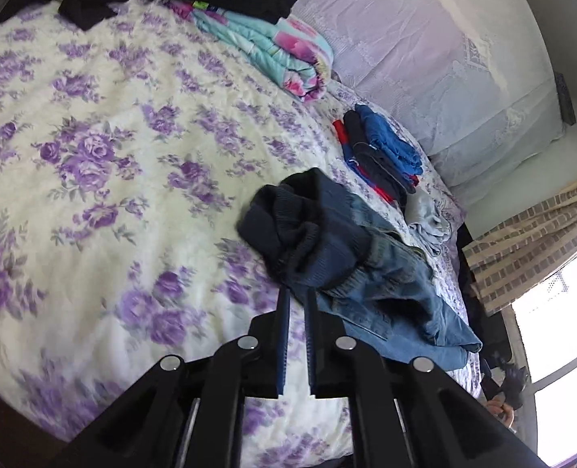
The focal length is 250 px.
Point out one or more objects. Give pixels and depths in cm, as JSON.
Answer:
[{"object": "pants", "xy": [382, 283], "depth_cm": 17.9}, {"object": "folded blanket", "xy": [285, 57], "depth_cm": 41.6}, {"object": "bedspread", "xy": [99, 178], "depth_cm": 11.8}]

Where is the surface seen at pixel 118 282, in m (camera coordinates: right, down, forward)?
(-0.088, 0.025, 0.105)

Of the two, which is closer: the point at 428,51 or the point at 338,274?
the point at 338,274

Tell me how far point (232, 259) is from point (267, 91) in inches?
13.32

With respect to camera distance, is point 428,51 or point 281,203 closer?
point 281,203

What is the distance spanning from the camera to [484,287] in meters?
0.881

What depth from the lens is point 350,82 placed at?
0.783 meters

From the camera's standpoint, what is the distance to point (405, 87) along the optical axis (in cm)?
74.4

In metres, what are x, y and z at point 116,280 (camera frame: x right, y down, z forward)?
(-0.089, 0.024, 0.104)

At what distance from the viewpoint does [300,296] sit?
184mm

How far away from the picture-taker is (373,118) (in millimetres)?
542

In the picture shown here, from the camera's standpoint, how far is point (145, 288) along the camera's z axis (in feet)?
0.379

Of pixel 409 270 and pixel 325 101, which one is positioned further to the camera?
pixel 325 101

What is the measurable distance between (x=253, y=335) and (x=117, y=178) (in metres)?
0.129

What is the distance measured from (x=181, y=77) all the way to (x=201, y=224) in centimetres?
20.6

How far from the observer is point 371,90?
2.591 ft

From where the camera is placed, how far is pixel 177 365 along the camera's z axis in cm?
6.5

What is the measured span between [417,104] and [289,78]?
634mm
